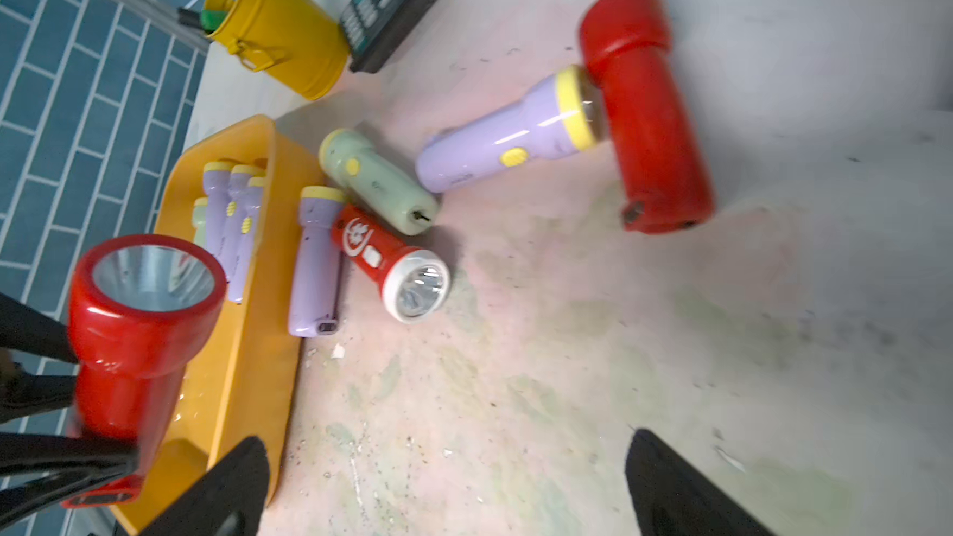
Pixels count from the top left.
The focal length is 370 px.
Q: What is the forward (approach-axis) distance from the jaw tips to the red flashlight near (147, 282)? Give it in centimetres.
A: 5
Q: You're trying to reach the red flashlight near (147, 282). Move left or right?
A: left
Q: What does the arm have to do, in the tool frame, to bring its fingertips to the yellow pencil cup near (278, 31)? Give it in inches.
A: left: 6, up: 4, forward: 14
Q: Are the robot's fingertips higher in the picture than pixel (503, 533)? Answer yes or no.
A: yes
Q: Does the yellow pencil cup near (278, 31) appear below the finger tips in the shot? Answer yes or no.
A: no
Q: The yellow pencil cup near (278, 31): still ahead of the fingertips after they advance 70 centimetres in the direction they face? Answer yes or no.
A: no
